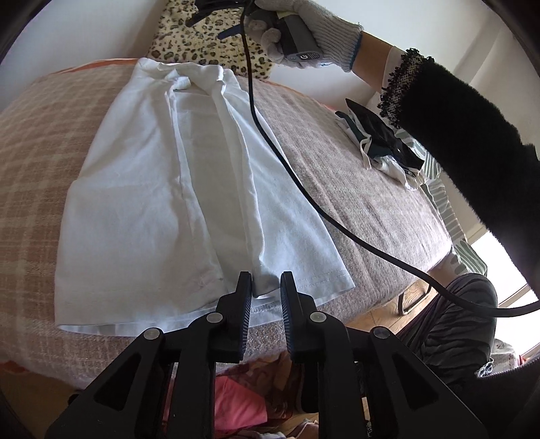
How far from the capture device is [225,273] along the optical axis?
135 mm

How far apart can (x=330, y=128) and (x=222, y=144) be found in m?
0.336

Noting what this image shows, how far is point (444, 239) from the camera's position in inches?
17.48

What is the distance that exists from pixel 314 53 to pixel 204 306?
0.258 metres

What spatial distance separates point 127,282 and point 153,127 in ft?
0.560

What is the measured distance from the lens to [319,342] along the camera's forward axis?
0.213ft

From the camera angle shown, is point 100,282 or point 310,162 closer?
point 100,282

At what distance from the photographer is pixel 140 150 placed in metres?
0.162

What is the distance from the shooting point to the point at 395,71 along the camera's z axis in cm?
13.2

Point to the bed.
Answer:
[353, 209]

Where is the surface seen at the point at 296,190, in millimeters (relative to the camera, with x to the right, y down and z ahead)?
(32, -35, 219)

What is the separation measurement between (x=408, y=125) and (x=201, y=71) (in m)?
0.318

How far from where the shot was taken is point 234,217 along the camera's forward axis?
16.5 centimetres

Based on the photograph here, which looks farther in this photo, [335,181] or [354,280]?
[335,181]

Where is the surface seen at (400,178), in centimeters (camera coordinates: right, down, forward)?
(32.5, -10.9, 42.0)

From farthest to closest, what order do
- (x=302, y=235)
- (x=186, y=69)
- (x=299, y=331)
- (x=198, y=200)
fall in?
(x=186, y=69) > (x=302, y=235) > (x=198, y=200) > (x=299, y=331)

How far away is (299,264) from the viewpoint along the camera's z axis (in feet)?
0.531

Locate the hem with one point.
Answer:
[297,282]

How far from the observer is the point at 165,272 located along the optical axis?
0.116m
